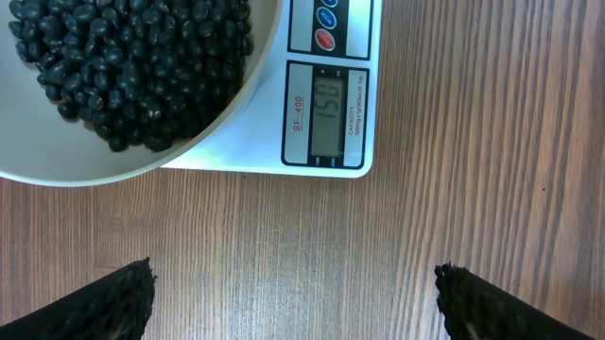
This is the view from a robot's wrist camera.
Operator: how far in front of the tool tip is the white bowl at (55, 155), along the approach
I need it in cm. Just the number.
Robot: 6.2
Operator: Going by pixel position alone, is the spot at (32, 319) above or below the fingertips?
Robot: below
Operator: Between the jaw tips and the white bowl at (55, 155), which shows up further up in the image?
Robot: the white bowl at (55, 155)
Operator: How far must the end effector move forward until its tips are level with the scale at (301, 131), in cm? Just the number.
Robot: 11.9
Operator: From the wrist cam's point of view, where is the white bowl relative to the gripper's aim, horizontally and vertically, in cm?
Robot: left: 11.7, up: 1.5
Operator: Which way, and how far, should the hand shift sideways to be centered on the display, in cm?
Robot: right: 1.6
